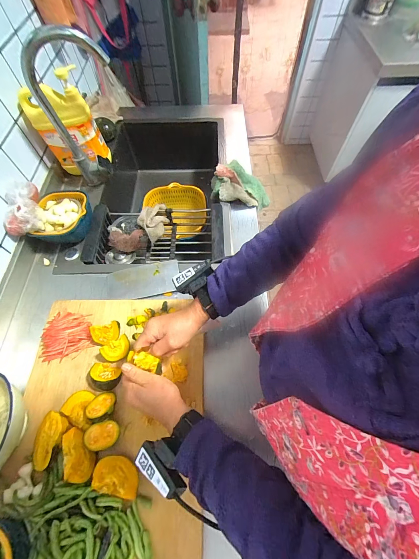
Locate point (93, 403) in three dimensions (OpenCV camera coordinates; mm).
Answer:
(-207, 221, 434)

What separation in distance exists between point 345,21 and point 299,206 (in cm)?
211.3

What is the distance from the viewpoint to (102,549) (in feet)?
1.14

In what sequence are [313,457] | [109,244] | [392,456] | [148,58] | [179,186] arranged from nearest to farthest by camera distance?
[392,456], [313,457], [109,244], [179,186], [148,58]

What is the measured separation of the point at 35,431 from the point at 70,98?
742mm

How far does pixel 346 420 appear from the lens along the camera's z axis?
0.15 m

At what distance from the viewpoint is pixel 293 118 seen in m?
2.02

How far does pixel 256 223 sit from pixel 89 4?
3.586 feet

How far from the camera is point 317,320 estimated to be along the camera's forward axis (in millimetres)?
196

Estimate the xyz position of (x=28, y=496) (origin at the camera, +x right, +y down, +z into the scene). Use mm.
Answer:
(-282, 338, 380)

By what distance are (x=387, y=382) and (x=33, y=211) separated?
2.306ft

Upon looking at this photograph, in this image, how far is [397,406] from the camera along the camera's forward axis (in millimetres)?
146

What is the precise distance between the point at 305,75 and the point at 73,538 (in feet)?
8.41

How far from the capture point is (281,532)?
22.8 cm

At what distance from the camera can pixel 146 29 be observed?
1501 millimetres

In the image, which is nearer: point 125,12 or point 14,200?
point 14,200

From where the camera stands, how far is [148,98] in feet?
6.02

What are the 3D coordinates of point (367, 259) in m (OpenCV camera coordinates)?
(0.118, -0.015, 0.181)

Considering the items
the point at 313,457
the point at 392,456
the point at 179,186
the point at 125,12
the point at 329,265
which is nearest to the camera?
the point at 392,456

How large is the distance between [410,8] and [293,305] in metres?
2.20

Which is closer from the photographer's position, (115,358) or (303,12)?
(115,358)

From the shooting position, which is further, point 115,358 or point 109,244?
point 109,244

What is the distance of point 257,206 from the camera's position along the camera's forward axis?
27.85 inches
